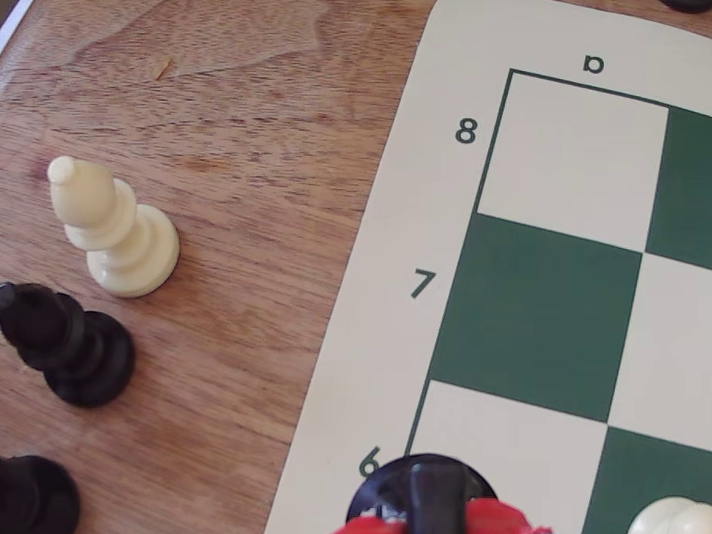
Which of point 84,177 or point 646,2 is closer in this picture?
point 84,177

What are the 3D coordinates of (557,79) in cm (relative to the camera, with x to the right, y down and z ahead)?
(4.5, -4.3, 21.3)

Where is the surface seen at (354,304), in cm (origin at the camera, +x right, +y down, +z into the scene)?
(0.0, 0.8, 19.9)

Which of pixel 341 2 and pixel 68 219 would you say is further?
pixel 341 2

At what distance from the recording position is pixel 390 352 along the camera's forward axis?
0.20 m

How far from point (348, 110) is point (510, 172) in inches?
1.56

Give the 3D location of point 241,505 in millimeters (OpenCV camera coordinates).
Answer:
(-23, 47, 188)

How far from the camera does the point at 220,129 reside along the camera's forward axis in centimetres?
22.1

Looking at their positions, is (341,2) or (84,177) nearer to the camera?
(84,177)

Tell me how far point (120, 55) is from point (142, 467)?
0.343 feet

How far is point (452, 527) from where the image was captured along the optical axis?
0.363 feet

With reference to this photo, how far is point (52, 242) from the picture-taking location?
0.712 ft

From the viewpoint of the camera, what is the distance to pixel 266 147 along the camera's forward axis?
0.22 metres

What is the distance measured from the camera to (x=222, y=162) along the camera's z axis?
218mm

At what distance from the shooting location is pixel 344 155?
0.21 metres

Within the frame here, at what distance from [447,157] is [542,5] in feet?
0.16

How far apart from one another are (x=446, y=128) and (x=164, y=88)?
0.227 feet

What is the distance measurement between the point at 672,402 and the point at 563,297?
3.1cm

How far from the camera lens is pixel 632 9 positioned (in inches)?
8.61

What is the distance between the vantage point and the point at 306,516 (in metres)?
0.18

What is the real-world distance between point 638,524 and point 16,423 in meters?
0.13
